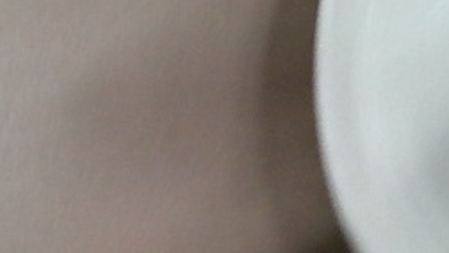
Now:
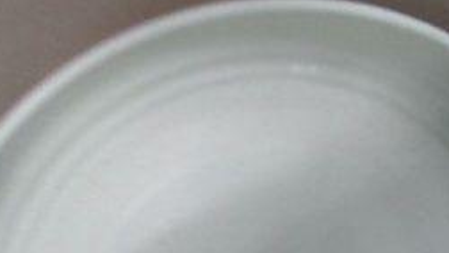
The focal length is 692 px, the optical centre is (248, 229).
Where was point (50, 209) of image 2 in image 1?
out of view
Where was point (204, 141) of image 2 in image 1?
out of view
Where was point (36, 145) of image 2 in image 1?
out of view
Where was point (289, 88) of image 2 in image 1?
out of view
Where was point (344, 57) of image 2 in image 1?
out of view
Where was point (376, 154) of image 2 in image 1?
out of view
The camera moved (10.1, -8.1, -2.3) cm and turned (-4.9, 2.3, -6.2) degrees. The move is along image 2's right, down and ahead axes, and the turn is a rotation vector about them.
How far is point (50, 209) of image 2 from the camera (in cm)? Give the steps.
Match in image 1: out of view, so can't triangulate
Estimated depth ~ 19.2 cm
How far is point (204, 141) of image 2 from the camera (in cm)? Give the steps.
Match in image 1: out of view, so can't triangulate
Estimated depth ~ 19.4 cm
